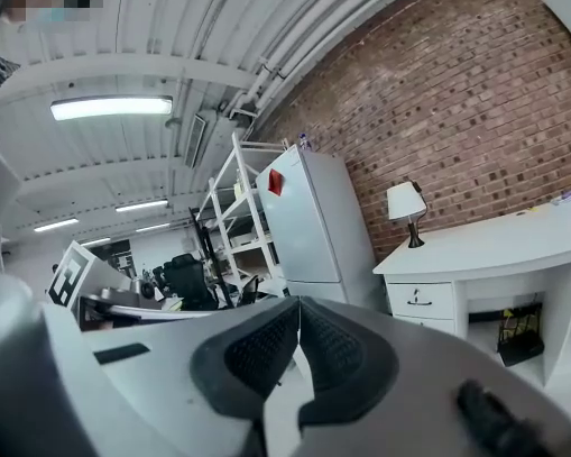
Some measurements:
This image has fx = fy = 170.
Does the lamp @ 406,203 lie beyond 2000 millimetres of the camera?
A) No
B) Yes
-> A
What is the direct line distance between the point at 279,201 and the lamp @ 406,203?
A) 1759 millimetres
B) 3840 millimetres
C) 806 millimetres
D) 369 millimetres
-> C
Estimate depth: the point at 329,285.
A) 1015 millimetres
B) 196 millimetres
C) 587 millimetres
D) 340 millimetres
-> A
